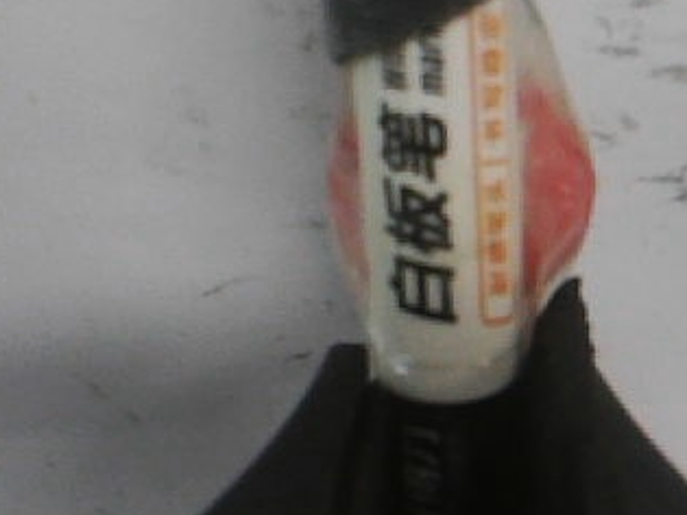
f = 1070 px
- the spot at pixel x=478, y=448 camera range: 114 millimeters.
- direct distance the marker at pixel x=450, y=208–the spot at pixel x=11, y=228: 90 millimeters.
- the marker at pixel x=450, y=208 or the spot at pixel x=227, y=441 in front: The marker at pixel x=450, y=208.
- viewer distance to the spot at pixel x=11, y=228: 168 millimeters.
- more distant of the spot at pixel x=422, y=125 / the spot at pixel x=90, y=225: The spot at pixel x=90, y=225.
- direct distance the spot at pixel x=227, y=441–the spot at pixel x=422, y=125: 99 millimeters.
- distance between the spot at pixel x=548, y=363 and the spot at pixel x=478, y=448: 12 millimeters.
- the spot at pixel x=411, y=452 camera range: 115 millimeters.
